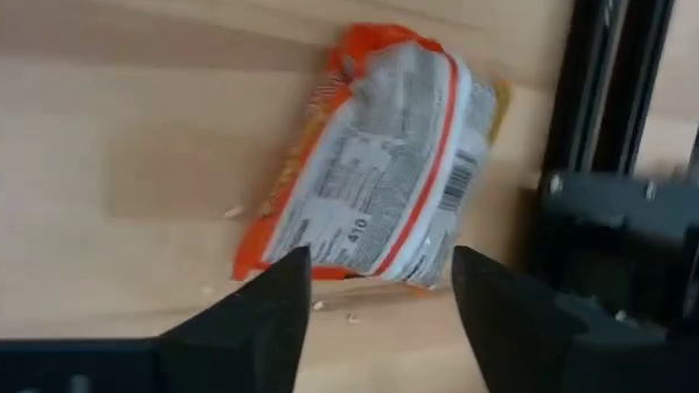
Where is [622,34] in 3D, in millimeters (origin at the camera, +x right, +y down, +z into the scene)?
(193, -114, 257)

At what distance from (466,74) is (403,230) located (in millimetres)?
86

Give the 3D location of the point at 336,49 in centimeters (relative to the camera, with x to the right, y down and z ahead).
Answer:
(-0.6, -7.6, 19.1)

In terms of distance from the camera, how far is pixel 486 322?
0.277 ft

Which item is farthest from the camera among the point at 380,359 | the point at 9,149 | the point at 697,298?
the point at 380,359

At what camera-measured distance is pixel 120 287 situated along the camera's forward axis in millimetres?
177

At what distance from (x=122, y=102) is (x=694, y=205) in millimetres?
380

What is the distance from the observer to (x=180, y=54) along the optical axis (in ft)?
0.555

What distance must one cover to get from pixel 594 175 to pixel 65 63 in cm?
30.4

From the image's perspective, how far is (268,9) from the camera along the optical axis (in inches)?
7.05

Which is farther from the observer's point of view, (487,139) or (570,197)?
(570,197)

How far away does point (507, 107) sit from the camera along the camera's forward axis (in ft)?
0.761

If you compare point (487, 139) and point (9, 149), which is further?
point (487, 139)

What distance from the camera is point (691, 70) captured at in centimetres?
29.9

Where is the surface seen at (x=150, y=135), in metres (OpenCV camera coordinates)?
(-0.092, -0.028, 0.170)

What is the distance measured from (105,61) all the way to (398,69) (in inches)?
5.08

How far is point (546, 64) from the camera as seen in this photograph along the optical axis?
9.80 inches

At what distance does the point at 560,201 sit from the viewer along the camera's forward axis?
244 mm

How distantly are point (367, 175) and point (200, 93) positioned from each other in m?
0.088

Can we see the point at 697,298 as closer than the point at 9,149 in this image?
No

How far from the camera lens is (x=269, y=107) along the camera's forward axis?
0.187 meters

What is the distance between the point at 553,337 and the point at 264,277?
2.26 inches

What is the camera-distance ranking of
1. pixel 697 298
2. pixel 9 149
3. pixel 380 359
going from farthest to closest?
pixel 380 359 > pixel 697 298 > pixel 9 149
